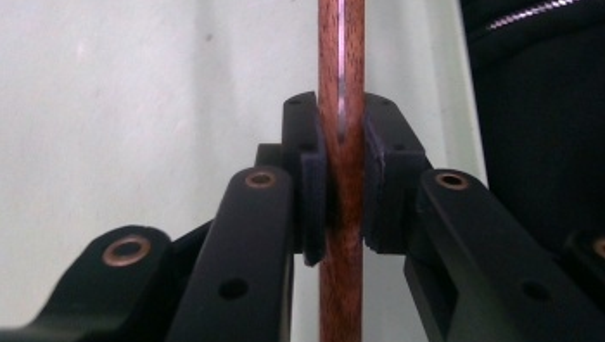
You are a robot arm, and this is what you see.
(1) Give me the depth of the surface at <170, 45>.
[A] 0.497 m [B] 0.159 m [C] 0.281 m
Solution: B
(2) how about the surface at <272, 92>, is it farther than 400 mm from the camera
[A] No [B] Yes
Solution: A
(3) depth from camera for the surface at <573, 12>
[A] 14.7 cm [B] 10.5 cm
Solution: A
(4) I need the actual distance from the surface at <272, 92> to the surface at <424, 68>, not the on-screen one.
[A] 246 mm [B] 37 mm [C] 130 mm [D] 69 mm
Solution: D
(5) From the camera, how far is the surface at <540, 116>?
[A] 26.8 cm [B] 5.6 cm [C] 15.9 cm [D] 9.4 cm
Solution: C
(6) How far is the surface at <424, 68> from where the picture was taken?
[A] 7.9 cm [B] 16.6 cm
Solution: B
